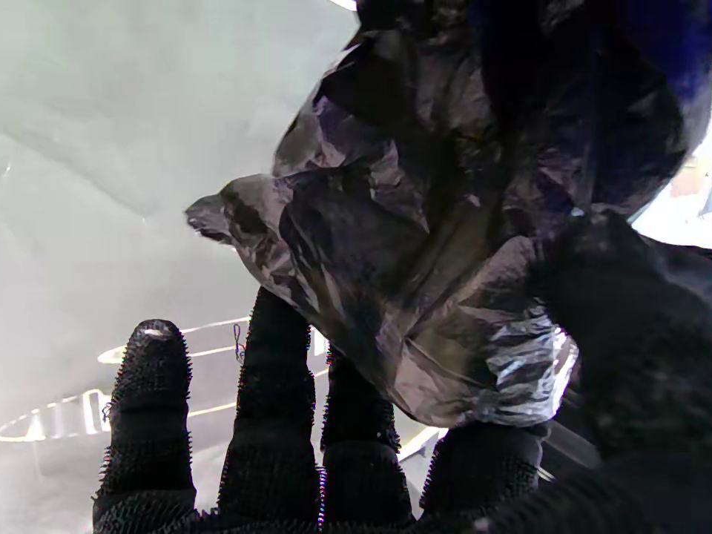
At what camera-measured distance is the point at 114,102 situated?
41.4 centimetres

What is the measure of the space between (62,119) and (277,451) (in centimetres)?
43.6

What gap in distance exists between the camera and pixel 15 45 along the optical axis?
1.140 ft

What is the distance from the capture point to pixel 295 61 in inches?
21.45

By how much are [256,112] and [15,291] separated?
333mm

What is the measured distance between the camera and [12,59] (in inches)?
13.70

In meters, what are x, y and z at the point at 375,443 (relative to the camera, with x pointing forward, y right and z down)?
(0.112, 0.005, 0.049)

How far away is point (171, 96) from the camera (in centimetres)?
45.2

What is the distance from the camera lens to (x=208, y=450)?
0.56 m

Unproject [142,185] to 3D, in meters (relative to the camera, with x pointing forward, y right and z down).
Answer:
(0.453, -0.240, -0.091)

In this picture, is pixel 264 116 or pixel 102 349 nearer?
pixel 102 349

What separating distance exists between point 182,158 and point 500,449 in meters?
0.48

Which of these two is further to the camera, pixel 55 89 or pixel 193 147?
pixel 193 147

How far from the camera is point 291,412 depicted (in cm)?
10.3

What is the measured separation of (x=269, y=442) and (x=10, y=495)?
0.54 metres

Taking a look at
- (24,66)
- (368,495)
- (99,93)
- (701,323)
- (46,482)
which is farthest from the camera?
(46,482)

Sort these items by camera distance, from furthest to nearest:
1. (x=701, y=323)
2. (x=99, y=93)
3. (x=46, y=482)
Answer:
(x=46, y=482)
(x=99, y=93)
(x=701, y=323)

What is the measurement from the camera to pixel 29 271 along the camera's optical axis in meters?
0.40

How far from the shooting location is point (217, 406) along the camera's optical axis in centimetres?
56.1

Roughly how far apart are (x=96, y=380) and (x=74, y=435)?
67 mm

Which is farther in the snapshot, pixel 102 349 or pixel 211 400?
pixel 211 400

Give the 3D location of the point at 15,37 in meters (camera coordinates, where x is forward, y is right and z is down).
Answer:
(0.346, -0.297, -0.200)

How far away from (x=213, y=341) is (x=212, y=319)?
0.101 ft
